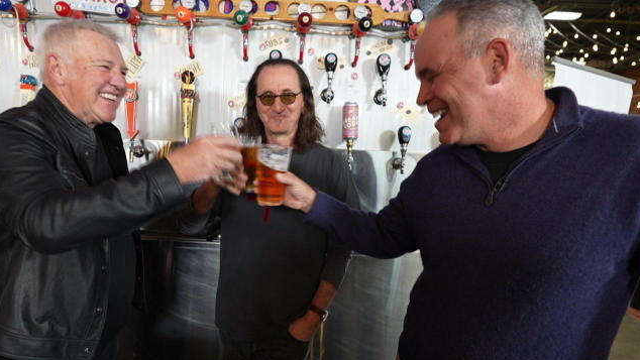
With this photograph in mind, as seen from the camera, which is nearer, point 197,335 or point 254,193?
point 254,193

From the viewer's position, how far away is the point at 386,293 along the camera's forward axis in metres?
2.56

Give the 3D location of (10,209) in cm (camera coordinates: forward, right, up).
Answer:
(112, -86, -8)

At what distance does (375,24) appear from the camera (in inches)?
103

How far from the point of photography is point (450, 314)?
1.16m

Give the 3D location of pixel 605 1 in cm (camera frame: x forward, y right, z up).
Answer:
(856, 520, 325)

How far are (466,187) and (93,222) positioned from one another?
1.01 meters

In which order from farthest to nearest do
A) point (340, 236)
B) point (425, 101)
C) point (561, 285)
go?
point (340, 236), point (425, 101), point (561, 285)

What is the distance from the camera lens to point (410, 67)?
108 inches

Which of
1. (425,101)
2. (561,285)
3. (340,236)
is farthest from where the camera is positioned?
(340,236)

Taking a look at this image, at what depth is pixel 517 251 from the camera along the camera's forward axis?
3.57 feet

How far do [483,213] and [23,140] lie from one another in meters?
1.32

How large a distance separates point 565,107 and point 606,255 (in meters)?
0.39

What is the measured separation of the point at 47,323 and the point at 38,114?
67cm

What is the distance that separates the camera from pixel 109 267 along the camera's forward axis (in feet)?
4.67

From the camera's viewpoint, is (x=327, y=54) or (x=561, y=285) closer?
(x=561, y=285)

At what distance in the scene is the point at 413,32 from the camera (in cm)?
262

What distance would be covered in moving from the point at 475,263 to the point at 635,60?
1662 cm

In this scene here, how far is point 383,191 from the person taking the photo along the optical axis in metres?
2.56

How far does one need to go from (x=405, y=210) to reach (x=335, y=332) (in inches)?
53.4

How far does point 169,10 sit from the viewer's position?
2.49 meters

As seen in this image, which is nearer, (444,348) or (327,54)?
(444,348)

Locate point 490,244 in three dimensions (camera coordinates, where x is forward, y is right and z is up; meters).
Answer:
(1.12, 0.43, -0.17)
